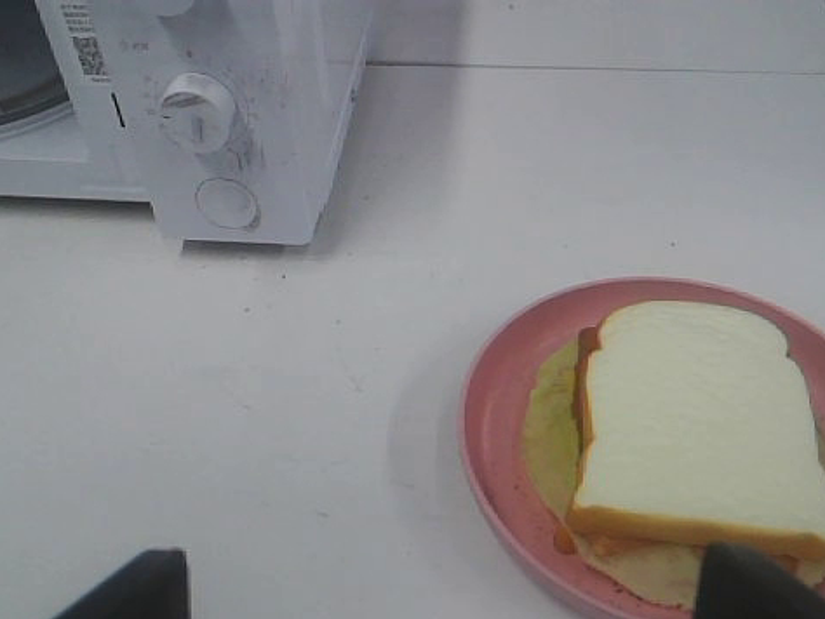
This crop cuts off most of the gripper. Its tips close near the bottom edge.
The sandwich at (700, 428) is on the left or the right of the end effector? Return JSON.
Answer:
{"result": "right"}
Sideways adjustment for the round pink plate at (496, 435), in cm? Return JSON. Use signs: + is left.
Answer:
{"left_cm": -3.4}
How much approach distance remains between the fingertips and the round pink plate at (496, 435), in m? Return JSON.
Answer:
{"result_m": 0.303}
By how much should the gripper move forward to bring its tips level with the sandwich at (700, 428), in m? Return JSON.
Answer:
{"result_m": 0.258}
